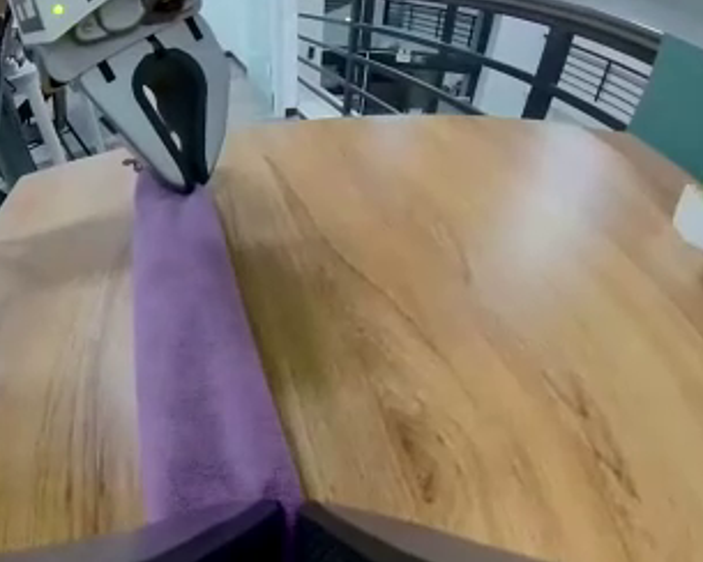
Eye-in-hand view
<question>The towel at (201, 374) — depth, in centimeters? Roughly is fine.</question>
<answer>14 cm</answer>
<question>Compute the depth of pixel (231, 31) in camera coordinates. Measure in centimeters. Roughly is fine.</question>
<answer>356 cm</answer>
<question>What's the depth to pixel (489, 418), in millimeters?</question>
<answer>144 mm</answer>
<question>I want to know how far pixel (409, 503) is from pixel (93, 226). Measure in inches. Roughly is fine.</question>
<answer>11 in</answer>
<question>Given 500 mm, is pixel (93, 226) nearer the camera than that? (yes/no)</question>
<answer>Yes</answer>
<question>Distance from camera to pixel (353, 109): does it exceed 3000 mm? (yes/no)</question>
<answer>No</answer>
